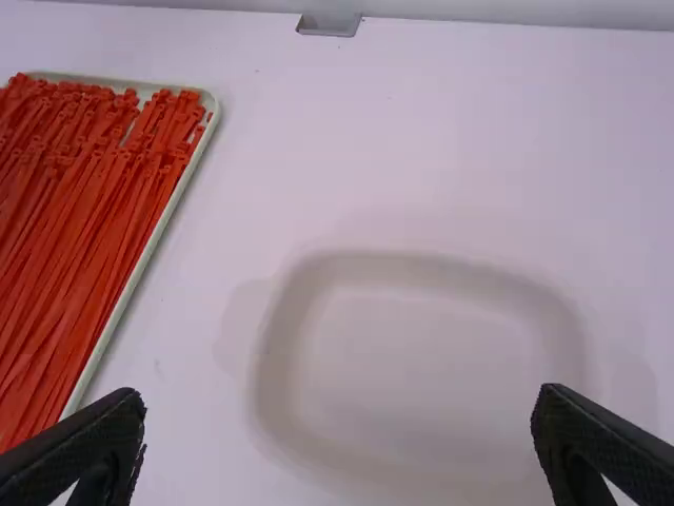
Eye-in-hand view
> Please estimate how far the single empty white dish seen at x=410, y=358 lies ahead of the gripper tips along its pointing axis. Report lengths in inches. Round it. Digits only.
6
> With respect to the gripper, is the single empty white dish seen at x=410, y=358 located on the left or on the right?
right
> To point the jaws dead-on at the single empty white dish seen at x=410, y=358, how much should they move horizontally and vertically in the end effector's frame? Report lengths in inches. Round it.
right by 2, down by 4
